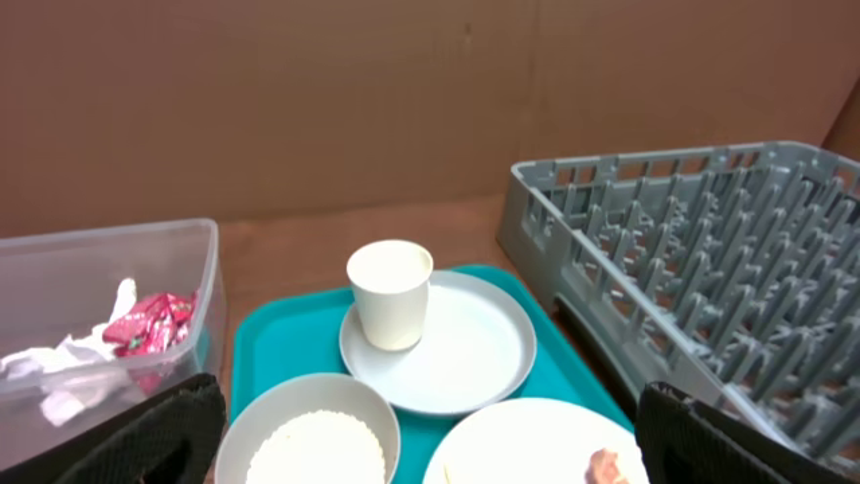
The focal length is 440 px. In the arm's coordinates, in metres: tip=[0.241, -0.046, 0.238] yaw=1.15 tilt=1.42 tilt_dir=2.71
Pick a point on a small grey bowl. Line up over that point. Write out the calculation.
Small grey bowl: pixel (315, 391)
Where the gripper would land: below the image
Error right in the image ~ -0.079 m
Error up in the image ~ 0.155 m
Image right, in the arm's axes = (cos(yaw), sin(yaw)) = (cos(1.15), sin(1.15)) = (0.408, 0.913)
Image up, in the arm's axes = (-sin(yaw), cos(yaw)) = (-0.913, 0.408)
Move = error right * image right + error up * image up = -0.079 * (0.408, 0.913) + 0.155 * (-0.913, 0.408) = (-0.174, -0.009) m
New position = tip + move = (0.241, -0.046) + (-0.174, -0.009) = (0.067, -0.055) m
Length of the move = sqrt((-0.174)**2 + (-0.009)**2) = 0.174 m
Lined up before the move (within 0.02 m)? 0.174 >= 0.02, so no
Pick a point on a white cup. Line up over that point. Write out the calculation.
White cup: pixel (390, 266)
Where the gripper would land: below the image
Error right in the image ~ -0.029 m
Error up in the image ~ 0.268 m
Image right, in the arm's axes = (cos(yaw), sin(yaw)) = (cos(1.15), sin(1.15)) = (0.408, 0.913)
Image up, in the arm's axes = (-sin(yaw), cos(yaw)) = (-0.913, 0.408)
Move = error right * image right + error up * image up = -0.029 * (0.408, 0.913) + 0.268 * (-0.913, 0.408) = (-0.257, 0.083) m
New position = tip + move = (0.241, -0.046) + (-0.257, 0.083) = (-0.016, 0.037) m
Length of the move = sqrt((-0.257)**2 + 0.083**2) = 0.270 m
Lined up before the move (within 0.02 m)? 0.270 >= 0.02, so no
